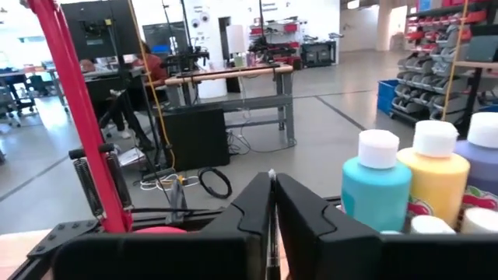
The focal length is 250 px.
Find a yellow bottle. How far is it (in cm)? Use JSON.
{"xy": [436, 183], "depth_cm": 19.0}
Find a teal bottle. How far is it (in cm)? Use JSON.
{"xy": [376, 191], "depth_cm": 18.2}
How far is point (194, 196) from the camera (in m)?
2.00
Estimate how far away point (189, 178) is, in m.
2.28
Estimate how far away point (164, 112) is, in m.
2.30
